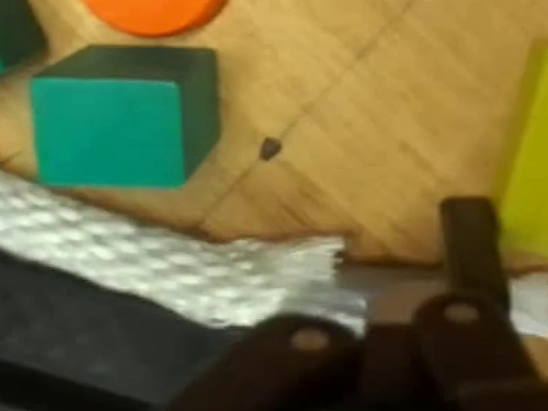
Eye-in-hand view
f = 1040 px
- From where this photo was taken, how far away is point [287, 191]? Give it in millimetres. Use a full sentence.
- The estimated depth of point [287, 191] from the camera is 260 millimeters.
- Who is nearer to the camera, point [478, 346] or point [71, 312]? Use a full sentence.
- Of point [71, 312] and point [478, 346], the one nearer the lens is point [478, 346].
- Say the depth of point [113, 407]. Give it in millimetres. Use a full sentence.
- The depth of point [113, 407] is 280 millimeters.
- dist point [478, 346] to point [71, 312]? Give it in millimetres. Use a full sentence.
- The estimated distance from point [71, 312] to point [478, 346] is 162 millimeters.
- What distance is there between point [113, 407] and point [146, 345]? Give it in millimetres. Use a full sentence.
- The distance of point [113, 407] from point [146, 345] is about 27 millimeters.
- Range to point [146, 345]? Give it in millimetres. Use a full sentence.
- The distance between the lens and point [146, 345] is 263 millimeters.
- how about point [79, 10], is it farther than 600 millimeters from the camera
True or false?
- false
